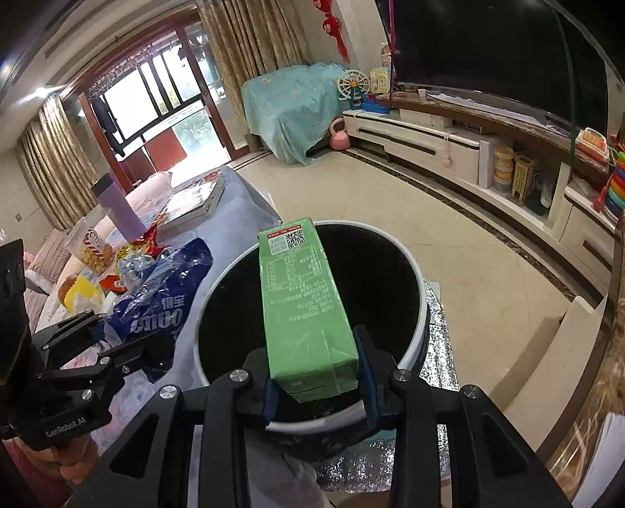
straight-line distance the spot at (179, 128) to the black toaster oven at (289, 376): Not visible.
